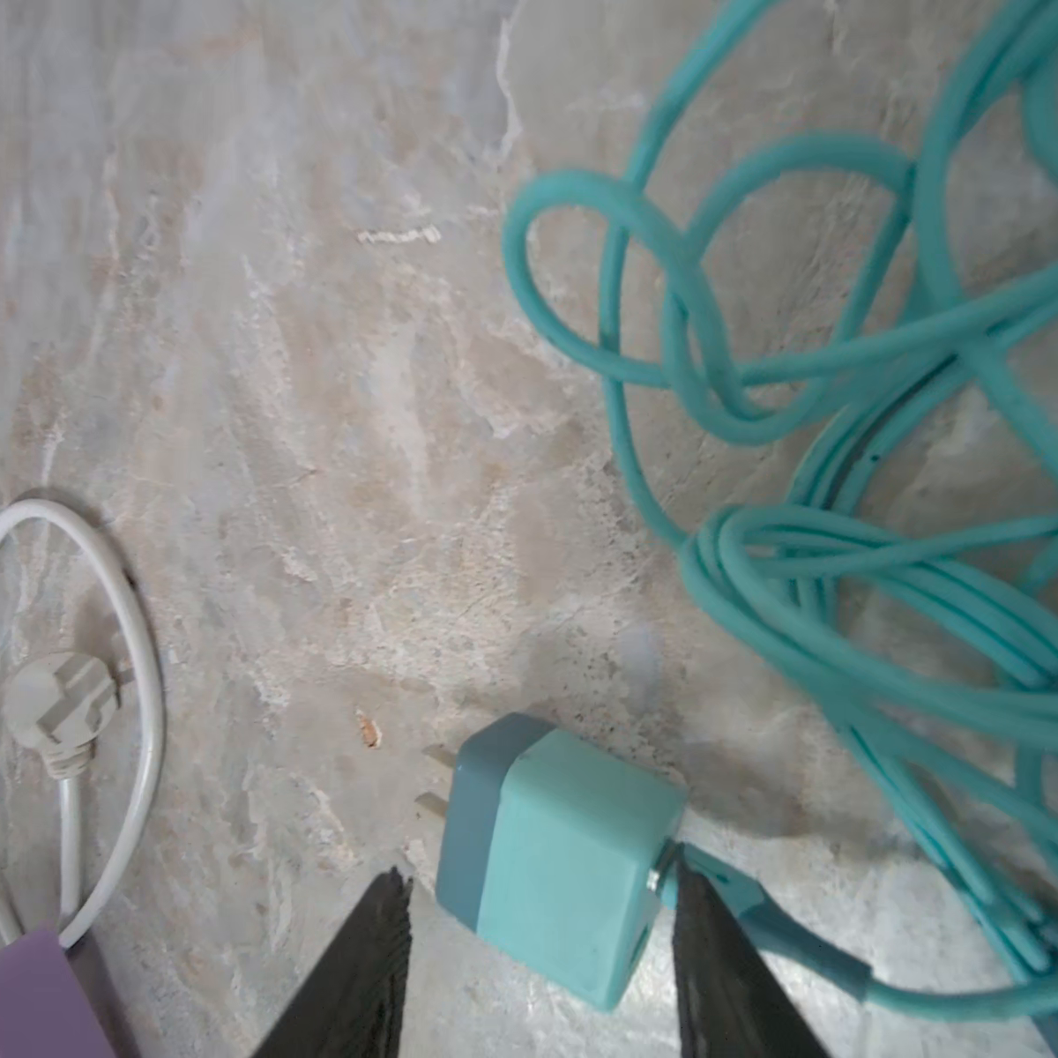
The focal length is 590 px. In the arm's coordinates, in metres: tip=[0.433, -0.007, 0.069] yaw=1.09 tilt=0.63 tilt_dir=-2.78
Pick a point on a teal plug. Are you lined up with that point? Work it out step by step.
Teal plug: pixel (560, 821)
Going straight down, the gripper lands at: (587, 843)
Error right in the image ≈ -0.006 m
Error up in the image ≈ 0.003 m
Image right, in the arm's axes = (cos(yaw), sin(yaw)) = (cos(1.09), sin(1.09)) = (0.462, 0.887)
Image up, in the arm's axes = (-sin(yaw), cos(yaw)) = (-0.887, 0.462)
Move = error right * image right + error up * image up = -0.006 * (0.462, 0.887) + 0.003 * (-0.887, 0.462) = (-0.005, -0.004) m
Goal = tip + move = (0.433, -0.007) + (-0.005, -0.004) = (0.428, -0.011) m
Distance to move = sqrt((-0.005)^2 + (-0.004)^2) = 0.006 m
Lined up (within 0.02 m)? 0.006 < 0.02, so yes
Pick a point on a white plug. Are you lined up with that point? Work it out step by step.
White plug: pixel (60, 696)
Going straight down, the gripper lands at: (587, 843)
Error right in the image ≈ -0.212 m
Error up in the image ≈ 0.001 m
Image right, in the arm's axes = (cos(yaw), sin(yaw)) = (cos(1.09), sin(1.09)) = (0.462, 0.887)
Image up, in the arm's axes = (-sin(yaw), cos(yaw)) = (-0.887, 0.462)
Move = error right * image right + error up * image up = -0.212 * (0.462, 0.887) + 0.001 * (-0.887, 0.462) = (-0.099, -0.188) m
Goal = tip + move = (0.433, -0.007) + (-0.099, -0.188) = (0.334, -0.195) m
Distance to move = sqrt((-0.099)^2 + (-0.188)^2) = 0.212 m
Lined up (within 0.02 m)? 0.212 >= 0.02, so no
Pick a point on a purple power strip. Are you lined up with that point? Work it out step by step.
Purple power strip: pixel (13, 1011)
Going straight down, the gripper lands at: (587, 843)
Error right in the image ≈ -0.243 m
Error up in the image ≈ -0.119 m
Image right, in the arm's axes = (cos(yaw), sin(yaw)) = (cos(1.09), sin(1.09)) = (0.462, 0.887)
Image up, in the arm's axes = (-sin(yaw), cos(yaw)) = (-0.887, 0.462)
Move = error right * image right + error up * image up = -0.243 * (0.462, 0.887) + (-0.119) * (-0.887, 0.462) = (-0.007, -0.271) m
Goal = tip + move = (0.433, -0.007) + (-0.007, -0.271) = (0.426, -0.278) m
Distance to move = sqrt((-0.007)^2 + (-0.271)^2) = 0.271 m
Lined up (within 0.02 m)? 0.271 >= 0.02, so no
